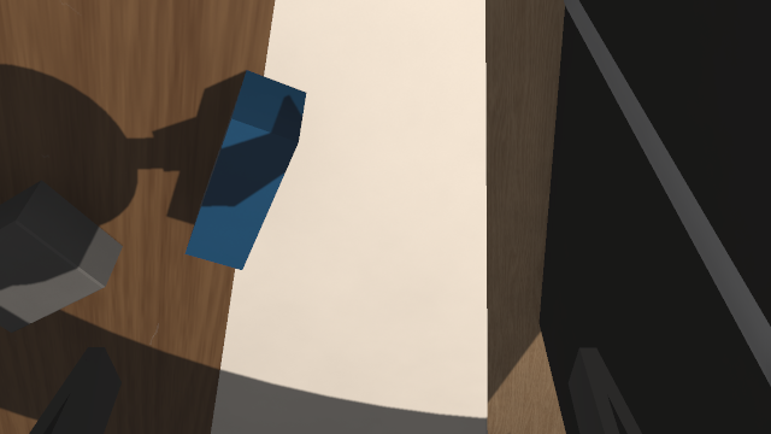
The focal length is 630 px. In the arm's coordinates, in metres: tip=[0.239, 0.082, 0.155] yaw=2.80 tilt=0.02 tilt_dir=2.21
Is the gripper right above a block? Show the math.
Block: pixel (247, 170)
Spot straight below the gripper: (359, 15)
Offset right in the picture ≈ -0.047 m
Offset up in the picture ≈ -0.050 m
Picture right, in the arm's axes = (cos(yaw), sin(yaw)) = (cos(2.80), sin(2.80)) = (-0.942, 0.335)
Picture up, in the arm's axes = (-sin(yaw), cos(yaw)) = (-0.335, -0.942)
Move = offset right × picture right + offset up × picture up = -0.047 × (-0.942, 0.335) + (-0.050) × (-0.335, -0.942) = (0.061, 0.031) m
Target = tip + move = (0.239, 0.082) + (0.061, 0.031) = (0.300, 0.113) m
Length of the move = √(0.061² + 0.031²) = 0.068 m
Lined up (within 0.02 m)? 0.068 ≥ 0.02, so no
